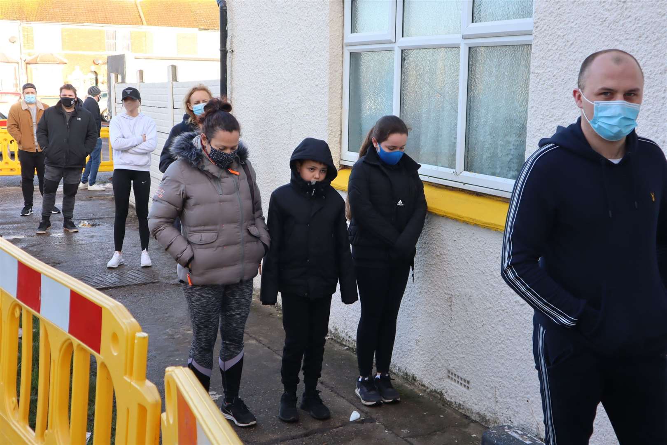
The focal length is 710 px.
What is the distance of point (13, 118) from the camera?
1091 centimetres

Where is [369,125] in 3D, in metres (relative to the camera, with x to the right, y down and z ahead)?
(0.28, -0.76, 5.62)

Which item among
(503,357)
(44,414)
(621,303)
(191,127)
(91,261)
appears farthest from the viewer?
(91,261)

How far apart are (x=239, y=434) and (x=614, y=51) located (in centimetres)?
294

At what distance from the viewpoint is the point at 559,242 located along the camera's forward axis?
2.53 meters

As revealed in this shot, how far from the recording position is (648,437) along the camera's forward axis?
2.53 meters

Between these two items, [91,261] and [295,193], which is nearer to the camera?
[295,193]

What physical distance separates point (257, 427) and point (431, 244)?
5.24 feet

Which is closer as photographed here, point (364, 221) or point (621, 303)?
point (621, 303)

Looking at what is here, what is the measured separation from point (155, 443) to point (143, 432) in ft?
0.20

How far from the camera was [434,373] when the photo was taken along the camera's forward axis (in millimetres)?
4758

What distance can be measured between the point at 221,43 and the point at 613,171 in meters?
5.55

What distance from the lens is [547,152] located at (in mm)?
2523

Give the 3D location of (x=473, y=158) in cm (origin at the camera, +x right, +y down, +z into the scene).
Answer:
(90, -41, 461)

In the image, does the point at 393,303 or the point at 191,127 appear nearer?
the point at 393,303

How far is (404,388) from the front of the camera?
4930 millimetres

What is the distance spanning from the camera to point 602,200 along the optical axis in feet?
7.96

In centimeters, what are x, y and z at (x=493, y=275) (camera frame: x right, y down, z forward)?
(94, 31, 417)

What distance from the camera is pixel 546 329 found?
8.47ft

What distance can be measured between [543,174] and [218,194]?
6.75 ft

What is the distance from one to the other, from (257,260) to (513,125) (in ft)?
5.68

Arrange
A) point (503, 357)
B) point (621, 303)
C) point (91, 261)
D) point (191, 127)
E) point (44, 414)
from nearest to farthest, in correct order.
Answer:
point (621, 303), point (44, 414), point (503, 357), point (191, 127), point (91, 261)

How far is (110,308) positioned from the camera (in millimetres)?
2609
